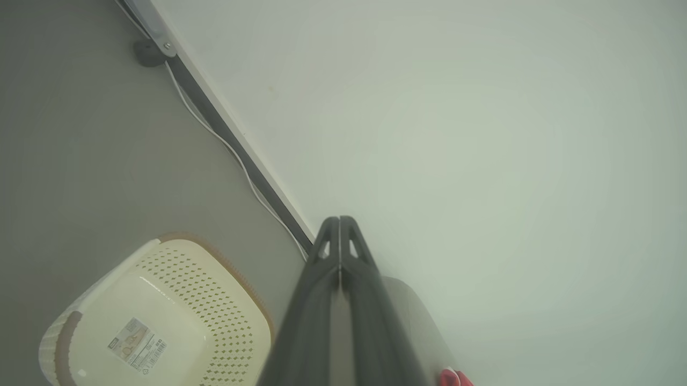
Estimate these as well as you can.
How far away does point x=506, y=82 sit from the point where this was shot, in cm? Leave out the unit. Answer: 51.5
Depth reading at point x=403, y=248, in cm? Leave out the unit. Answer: 82.6
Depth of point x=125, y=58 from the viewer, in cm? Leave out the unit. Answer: 53.5
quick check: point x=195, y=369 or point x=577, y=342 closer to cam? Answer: point x=195, y=369
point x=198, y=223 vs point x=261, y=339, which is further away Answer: point x=198, y=223
